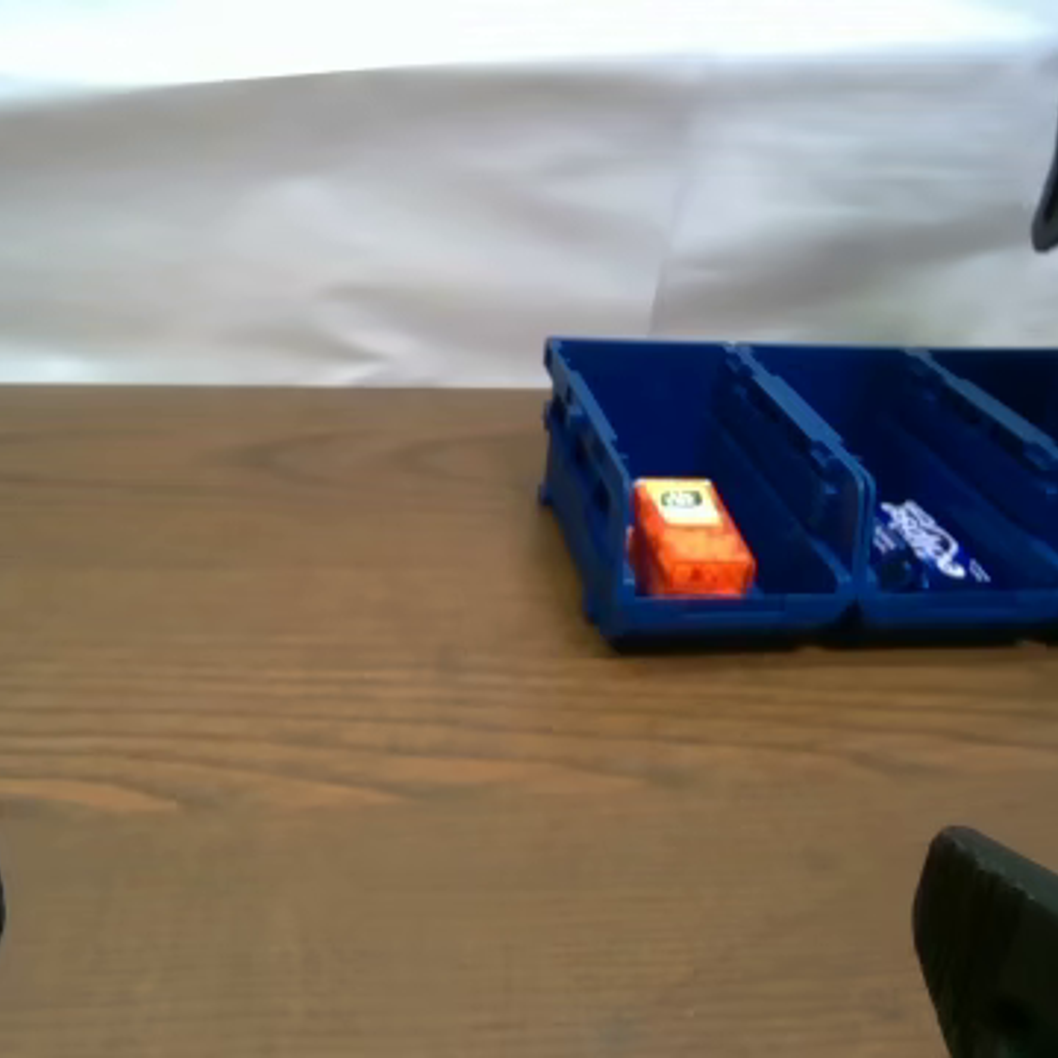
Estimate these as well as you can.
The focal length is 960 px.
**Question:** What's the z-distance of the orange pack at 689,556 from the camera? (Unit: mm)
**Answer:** Estimated at 389 millimetres.

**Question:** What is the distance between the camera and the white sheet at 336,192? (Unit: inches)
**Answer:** I'd say 21.9 inches.

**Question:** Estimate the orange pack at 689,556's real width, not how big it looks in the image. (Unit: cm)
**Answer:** Probably around 4.5 centimetres.

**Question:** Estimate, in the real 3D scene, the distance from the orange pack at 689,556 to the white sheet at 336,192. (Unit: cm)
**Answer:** Around 31.2 centimetres, point to point.

